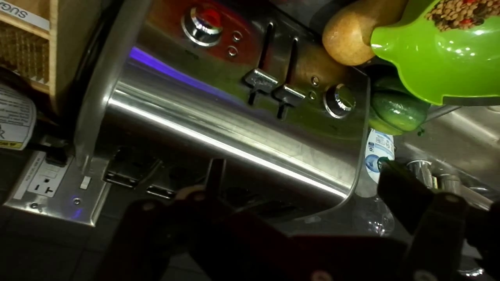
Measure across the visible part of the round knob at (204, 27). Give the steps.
Real size ≈ 3.6 cm
Edge pixels: (181, 25), (222, 29)
Size in the image = sqrt((222 - 181)^2 + (29 - 25)^2) = 41 px
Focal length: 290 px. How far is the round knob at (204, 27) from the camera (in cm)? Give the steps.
Distance = focal length * real size / size in the image = 290 * 3.6 / 41 = 25.5 cm
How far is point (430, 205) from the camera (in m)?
0.110
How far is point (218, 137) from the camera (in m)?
0.256
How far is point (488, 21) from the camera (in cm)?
29.4
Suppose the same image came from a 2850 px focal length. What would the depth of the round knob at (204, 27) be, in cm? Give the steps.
Distance = focal length * real size / size in the image = 2850 * 3.6 / 41 = 250.2 cm
